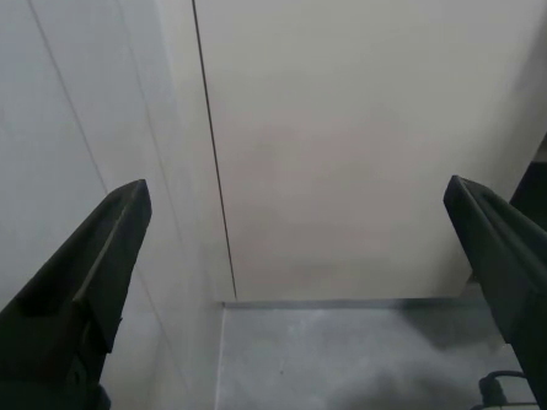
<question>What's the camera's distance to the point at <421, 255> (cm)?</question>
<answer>Its depth is about 64.5 cm.</answer>
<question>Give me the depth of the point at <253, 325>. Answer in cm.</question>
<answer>It's 76.5 cm away.</answer>
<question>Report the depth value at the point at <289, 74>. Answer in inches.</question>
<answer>Looks like 16.8 in.</answer>
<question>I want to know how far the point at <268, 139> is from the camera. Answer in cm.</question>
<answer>It's roughly 48.2 cm from the lens.</answer>
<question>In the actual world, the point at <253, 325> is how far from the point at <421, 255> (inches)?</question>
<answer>I get 13.2 in.</answer>
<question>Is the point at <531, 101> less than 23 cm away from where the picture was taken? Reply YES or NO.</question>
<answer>NO</answer>
